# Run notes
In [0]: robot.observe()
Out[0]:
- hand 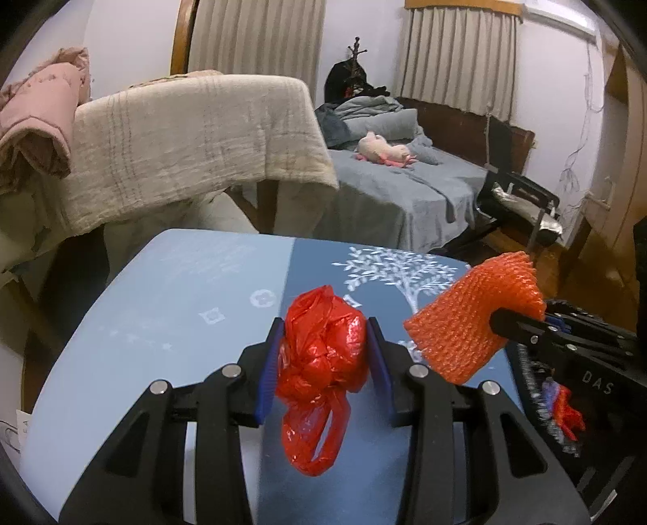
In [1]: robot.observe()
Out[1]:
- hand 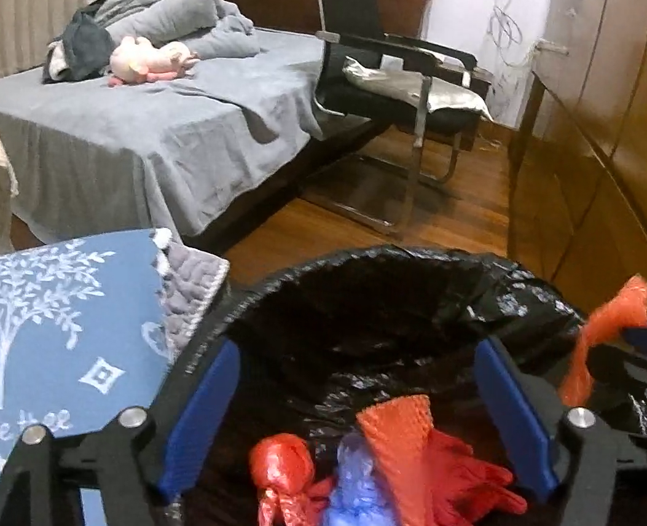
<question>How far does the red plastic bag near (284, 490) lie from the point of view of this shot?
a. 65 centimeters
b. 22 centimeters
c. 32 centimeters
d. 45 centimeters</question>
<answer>b</answer>
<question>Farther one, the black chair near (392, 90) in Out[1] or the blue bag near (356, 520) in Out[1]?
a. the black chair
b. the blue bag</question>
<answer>a</answer>
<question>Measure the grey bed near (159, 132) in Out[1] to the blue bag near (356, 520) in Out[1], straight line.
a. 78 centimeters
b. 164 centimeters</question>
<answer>a</answer>
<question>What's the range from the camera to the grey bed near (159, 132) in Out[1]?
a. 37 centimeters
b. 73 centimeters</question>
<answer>b</answer>
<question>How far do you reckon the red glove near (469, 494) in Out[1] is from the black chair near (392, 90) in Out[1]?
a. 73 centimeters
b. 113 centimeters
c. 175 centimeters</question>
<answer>b</answer>
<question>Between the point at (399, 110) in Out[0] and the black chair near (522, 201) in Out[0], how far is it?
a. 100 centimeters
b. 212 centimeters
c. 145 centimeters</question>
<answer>a</answer>
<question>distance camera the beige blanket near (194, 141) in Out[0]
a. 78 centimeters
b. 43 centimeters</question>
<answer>b</answer>
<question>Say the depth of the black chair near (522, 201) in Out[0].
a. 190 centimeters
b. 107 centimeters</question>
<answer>b</answer>
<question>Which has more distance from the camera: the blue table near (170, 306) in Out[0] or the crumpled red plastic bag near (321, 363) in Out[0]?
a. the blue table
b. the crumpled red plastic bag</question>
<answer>a</answer>
